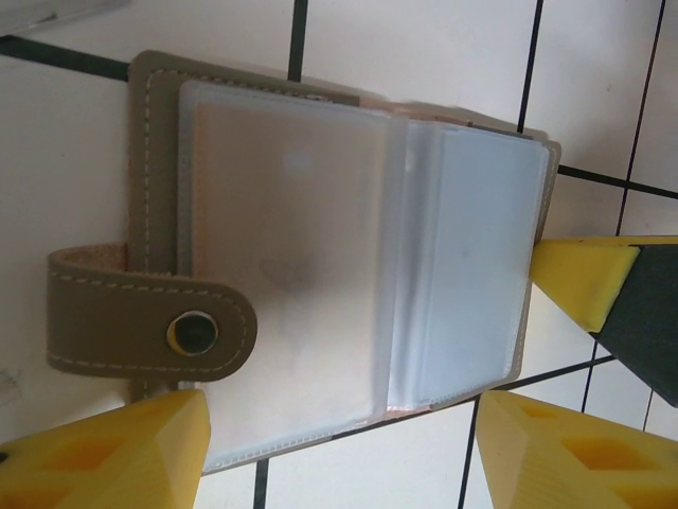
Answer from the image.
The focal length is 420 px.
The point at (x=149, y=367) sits 79 millimetres from the camera.
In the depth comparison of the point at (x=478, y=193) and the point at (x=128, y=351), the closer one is the point at (x=128, y=351).
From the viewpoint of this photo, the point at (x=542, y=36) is 161 millimetres away.
